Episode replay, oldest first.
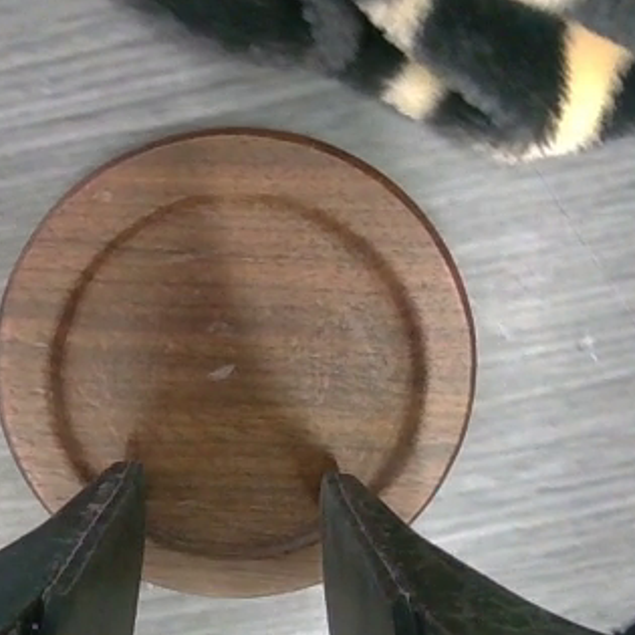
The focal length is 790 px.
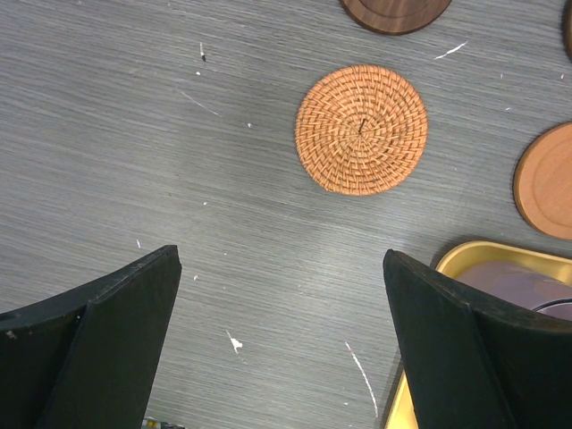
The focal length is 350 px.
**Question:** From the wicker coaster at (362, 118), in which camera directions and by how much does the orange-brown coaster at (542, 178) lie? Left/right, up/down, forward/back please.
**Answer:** 0.137 metres right, then 0.045 metres down, then 0.000 metres back

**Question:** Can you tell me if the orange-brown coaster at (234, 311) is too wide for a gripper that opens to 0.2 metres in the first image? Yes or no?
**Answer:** no

